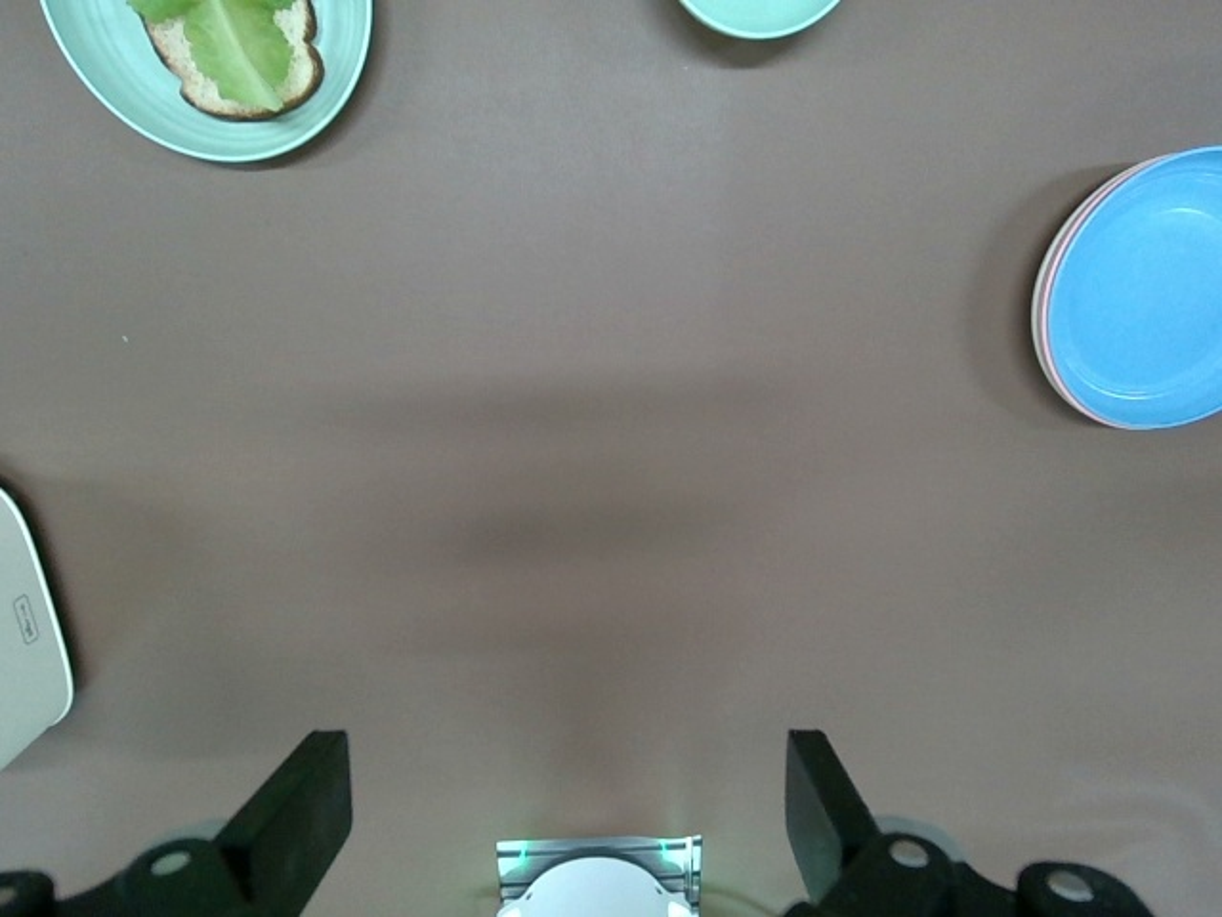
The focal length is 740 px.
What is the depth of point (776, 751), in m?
0.676
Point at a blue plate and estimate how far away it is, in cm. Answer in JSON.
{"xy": [1135, 300], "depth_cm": 55.3}
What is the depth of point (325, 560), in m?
0.597
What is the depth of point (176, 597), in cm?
60.2
